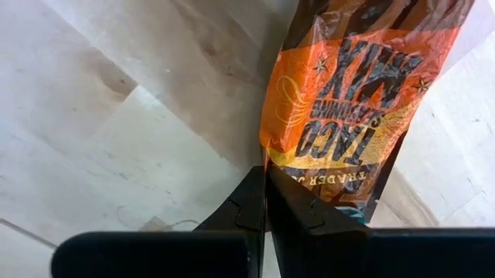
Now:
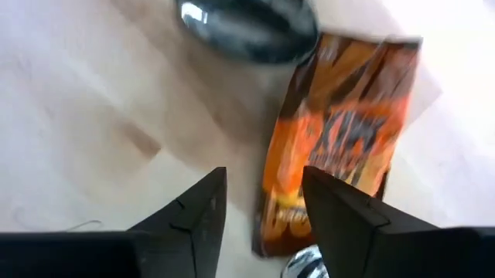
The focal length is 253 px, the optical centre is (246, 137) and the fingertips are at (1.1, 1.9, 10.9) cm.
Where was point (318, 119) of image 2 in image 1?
[332, 53]
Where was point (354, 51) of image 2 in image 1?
out of view
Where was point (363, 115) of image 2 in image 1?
[393, 52]
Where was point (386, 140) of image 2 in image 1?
[415, 89]
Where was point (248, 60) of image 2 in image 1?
out of view
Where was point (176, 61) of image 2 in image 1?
out of view
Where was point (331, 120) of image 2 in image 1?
[349, 56]
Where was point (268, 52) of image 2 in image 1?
out of view
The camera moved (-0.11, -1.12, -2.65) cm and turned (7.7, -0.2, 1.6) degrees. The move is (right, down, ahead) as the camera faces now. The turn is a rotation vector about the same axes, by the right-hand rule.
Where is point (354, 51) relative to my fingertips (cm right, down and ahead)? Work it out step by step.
Same point in image 1: out of view, so can't triangulate
Estimated depth ≈ 11.0 cm
Right of the camera = (x − centre x) × depth / focal length = (354 − 246) × 11.0 / 253 = 4.7 cm
Down from the camera = (y − centre y) × depth / focal length = (51 − 137) × 11.0 / 253 = -3.7 cm
Offset = (right, down, depth) − fingertips = (4.7, -3.7, 11.0) − (1.1, 1.9, 10.9) = (3.6, -5.6, 0.1) cm
Between the fingers? no
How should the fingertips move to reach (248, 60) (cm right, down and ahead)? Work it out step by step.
Same point in image 1: out of view, so can't triangulate
Estimated depth ≈ 11.9 cm
Right of the camera = (x − centre x) × depth / focal length = (248 − 246) × 11.9 / 253 = 0.1 cm
Down from the camera = (y − centre y) × depth / focal length = (60 − 137) × 11.9 / 253 = -3.6 cm
Offset = (right, down, depth) − fingertips = (0.1, -3.6, 11.9) − (1.1, 1.9, 10.9) = (-1.0, -5.5, 1.0) cm
Between the fingers? no
